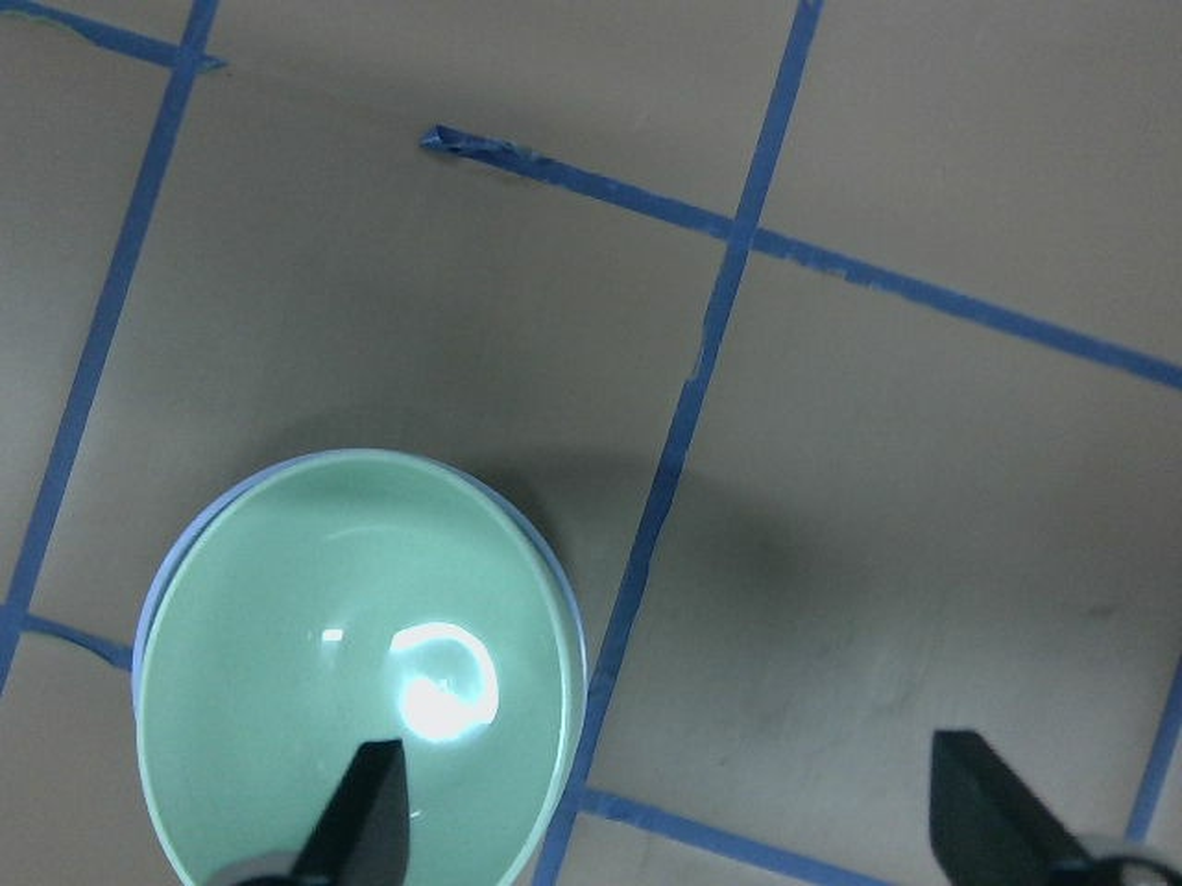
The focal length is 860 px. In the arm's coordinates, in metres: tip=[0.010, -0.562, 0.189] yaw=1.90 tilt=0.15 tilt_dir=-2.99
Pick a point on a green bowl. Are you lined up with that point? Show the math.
Green bowl: pixel (366, 598)
Going straight down, the gripper lands at: (618, 602)
Offset right in the picture ≈ -0.102 m
Offset up in the picture ≈ 0.005 m
Picture right, in the arm's axes = (cos(yaw), sin(yaw)) = (cos(1.90), sin(1.90)) = (-0.323, 0.946)
Picture up, in the arm's axes = (-sin(yaw), cos(yaw)) = (-0.946, -0.323)
Move = offset right × picture right + offset up × picture up = -0.102 × (-0.323, 0.946) + 0.005 × (-0.946, -0.323) = (0.028, -0.098) m
Target = tip + move = (0.010, -0.562) + (0.028, -0.098) = (0.038, -0.660) m
Distance to move = √(0.028² + (-0.098)²) = 0.102 m
Lined up (within 0.02 m)? 0.102 ≥ 0.02, so no
